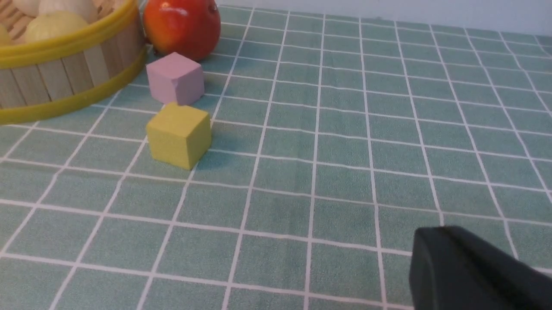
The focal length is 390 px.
Is it the case that point (394, 55) lies farther from the camera than point (324, 233)? Return a boolean.

true

Quick one: depth of point (396, 172)? (Unit: inches)

roughly 12.9 inches

Which sits closer to the camera, point (171, 192) or point (522, 88), in this frame?

point (171, 192)

